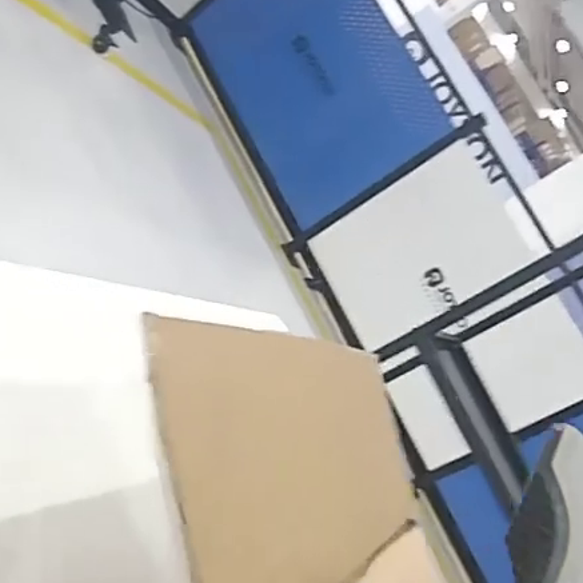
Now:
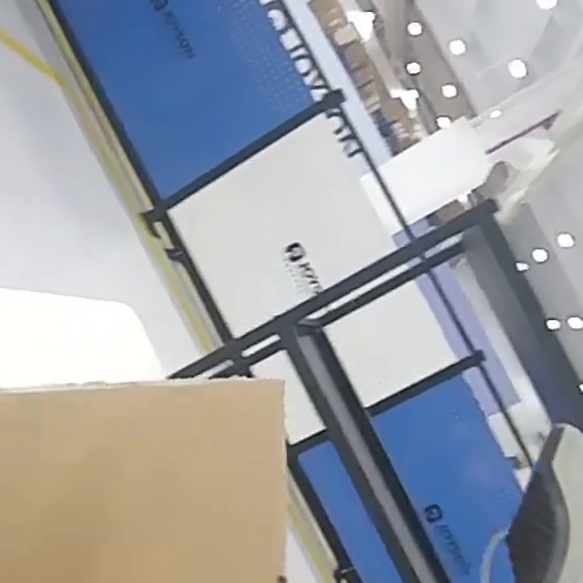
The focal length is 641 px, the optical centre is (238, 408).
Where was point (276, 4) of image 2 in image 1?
[414, 35]
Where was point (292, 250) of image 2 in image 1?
[431, 275]
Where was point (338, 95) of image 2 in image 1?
[479, 119]
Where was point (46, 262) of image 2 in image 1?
[195, 291]
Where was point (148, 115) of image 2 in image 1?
[291, 152]
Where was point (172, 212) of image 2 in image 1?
[311, 243]
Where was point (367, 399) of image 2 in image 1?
[513, 423]
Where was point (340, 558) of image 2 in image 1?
out of view
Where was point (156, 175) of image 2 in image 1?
[296, 208]
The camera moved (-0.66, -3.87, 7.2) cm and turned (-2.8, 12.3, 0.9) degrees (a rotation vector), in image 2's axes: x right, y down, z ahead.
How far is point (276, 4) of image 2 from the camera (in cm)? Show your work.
In image 1: (414, 35)
Lens distortion: too large to triangulate
Depth by eye ≈ 309.4 cm
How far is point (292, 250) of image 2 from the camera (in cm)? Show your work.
In image 1: (431, 275)
Lens distortion: small
With the camera's turn undone = (431, 275) rotated by (2.8, -12.3, -0.9) degrees = (287, 246)
Parallax in x = 287 − 292 = -5 px, too small to triangulate
Depth by eye ≈ 324.2 cm
